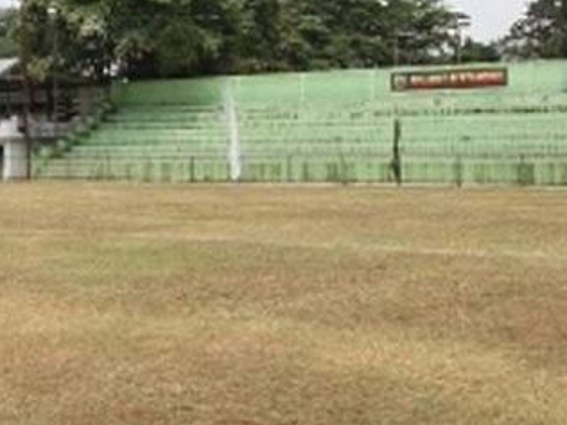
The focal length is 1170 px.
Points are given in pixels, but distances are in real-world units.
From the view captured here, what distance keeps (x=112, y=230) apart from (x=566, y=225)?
7.10 m

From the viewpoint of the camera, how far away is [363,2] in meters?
64.0

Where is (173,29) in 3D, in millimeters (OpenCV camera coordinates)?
(-4642, -7702, 49124)

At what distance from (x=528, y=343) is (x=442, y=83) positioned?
117ft

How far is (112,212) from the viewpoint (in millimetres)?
23247

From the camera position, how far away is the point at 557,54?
168 feet

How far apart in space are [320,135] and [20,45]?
51.8 ft

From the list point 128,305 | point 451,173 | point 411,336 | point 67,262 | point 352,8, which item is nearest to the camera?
point 411,336

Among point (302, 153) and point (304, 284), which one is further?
point (302, 153)

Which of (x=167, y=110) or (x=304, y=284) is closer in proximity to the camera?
(x=304, y=284)

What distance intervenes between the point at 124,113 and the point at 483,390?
4576cm

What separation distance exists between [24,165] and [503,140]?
2194cm

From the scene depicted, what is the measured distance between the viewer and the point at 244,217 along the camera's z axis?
21.3 meters

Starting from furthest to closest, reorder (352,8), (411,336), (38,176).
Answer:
(352,8) → (38,176) → (411,336)

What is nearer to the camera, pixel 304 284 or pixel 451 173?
pixel 304 284

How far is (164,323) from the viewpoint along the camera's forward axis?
30.4 feet

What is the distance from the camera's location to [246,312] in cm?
972

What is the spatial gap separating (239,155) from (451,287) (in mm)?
32379

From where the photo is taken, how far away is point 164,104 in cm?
5066

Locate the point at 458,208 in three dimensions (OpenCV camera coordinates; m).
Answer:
(3.48, -0.07, 23.18)

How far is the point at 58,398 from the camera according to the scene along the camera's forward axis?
674 centimetres

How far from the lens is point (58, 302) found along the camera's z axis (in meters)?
10.5

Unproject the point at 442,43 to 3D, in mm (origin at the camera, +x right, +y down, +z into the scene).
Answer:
(9202, -9771, 67214)
